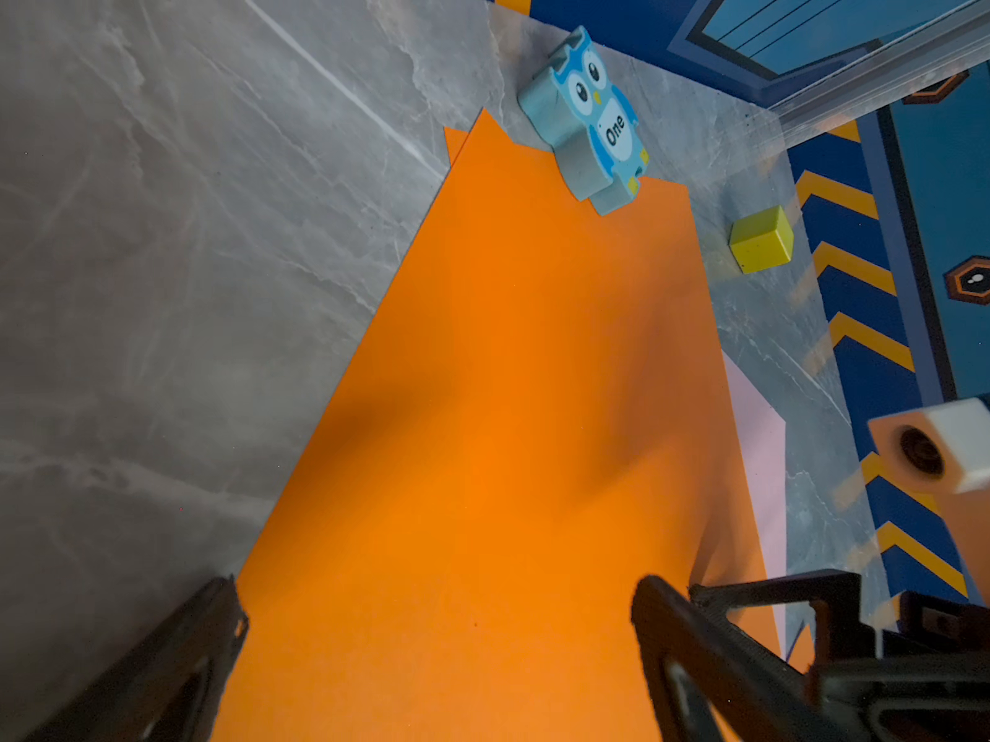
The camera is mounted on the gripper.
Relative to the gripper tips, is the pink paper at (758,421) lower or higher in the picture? higher
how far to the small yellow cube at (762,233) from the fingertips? 0.338 m
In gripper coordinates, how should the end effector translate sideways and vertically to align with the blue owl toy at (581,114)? right: 0.063 m, up: 0.098 m
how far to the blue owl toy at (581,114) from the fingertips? 0.188 m
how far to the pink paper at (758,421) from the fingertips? 0.315 m
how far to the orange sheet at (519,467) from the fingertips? 0.071 m
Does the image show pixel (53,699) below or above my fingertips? below
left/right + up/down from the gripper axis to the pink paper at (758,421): right: 0.235 m, down: 0.084 m
